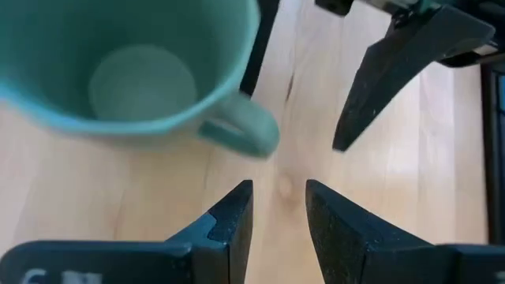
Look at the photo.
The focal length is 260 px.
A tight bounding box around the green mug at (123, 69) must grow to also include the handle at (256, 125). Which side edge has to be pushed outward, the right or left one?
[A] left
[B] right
[B] right

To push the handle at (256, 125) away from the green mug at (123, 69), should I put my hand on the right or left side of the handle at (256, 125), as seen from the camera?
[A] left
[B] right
[A] left

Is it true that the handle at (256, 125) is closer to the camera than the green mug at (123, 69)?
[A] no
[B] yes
[B] yes

